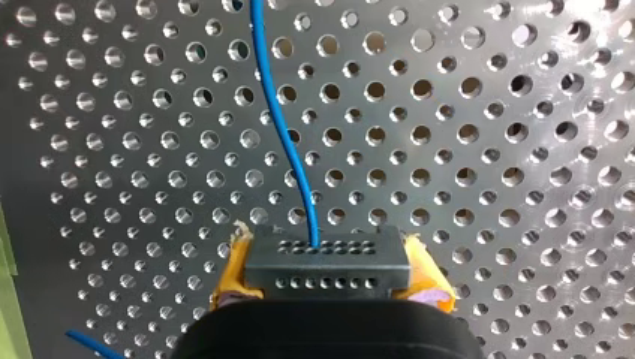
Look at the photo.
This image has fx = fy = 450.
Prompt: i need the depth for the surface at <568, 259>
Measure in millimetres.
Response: Approx. 213 millimeters

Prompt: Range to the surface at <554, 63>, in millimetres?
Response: Approx. 185 millimeters

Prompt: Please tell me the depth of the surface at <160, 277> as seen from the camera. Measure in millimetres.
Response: Approx. 253 millimeters

